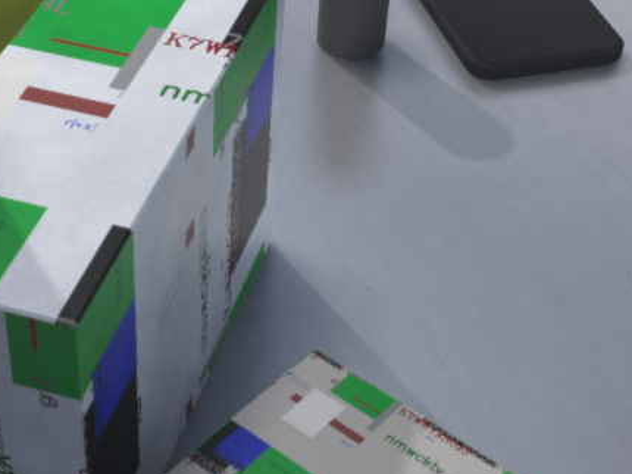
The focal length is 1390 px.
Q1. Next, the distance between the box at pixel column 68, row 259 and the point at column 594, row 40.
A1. 32.8 cm

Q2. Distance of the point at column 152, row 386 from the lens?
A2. 36.7 cm

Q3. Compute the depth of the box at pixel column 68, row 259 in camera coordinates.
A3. 30.9 cm

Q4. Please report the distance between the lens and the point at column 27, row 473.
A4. 33.2 cm

